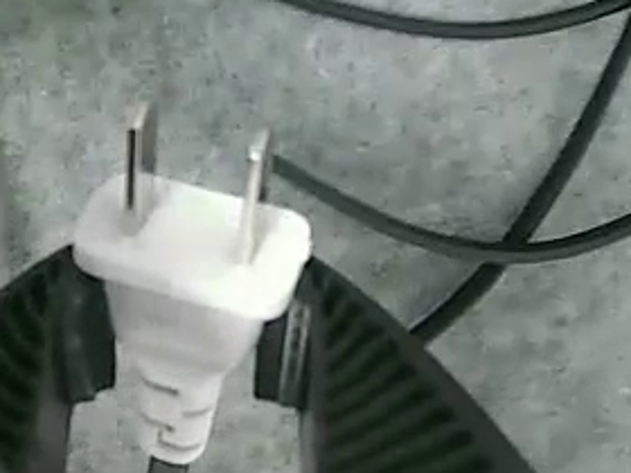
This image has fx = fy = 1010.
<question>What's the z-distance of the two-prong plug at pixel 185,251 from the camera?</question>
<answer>Close to 4.3in.</answer>
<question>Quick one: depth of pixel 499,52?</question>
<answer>That's 8.1in.</answer>
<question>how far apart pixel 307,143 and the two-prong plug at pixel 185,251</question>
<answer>Roughly 3.9in in a straight line.</answer>
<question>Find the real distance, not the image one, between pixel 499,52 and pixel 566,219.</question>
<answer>~1.7in</answer>
